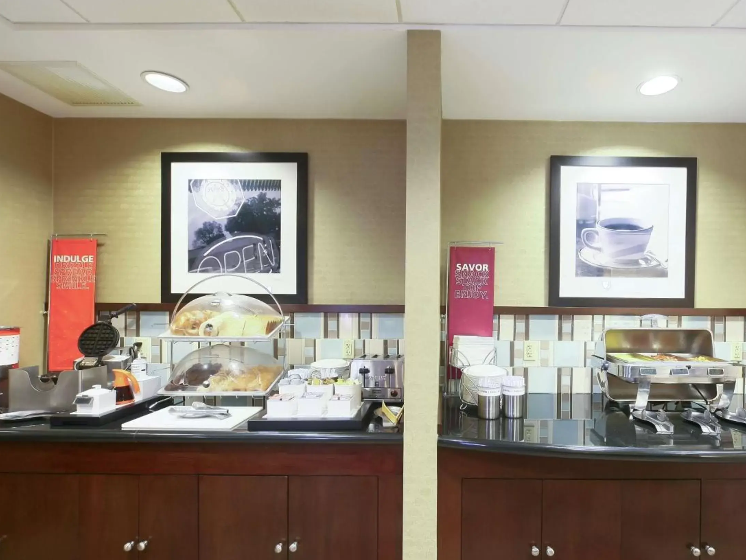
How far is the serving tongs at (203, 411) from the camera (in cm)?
223.0
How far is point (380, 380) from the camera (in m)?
2.551
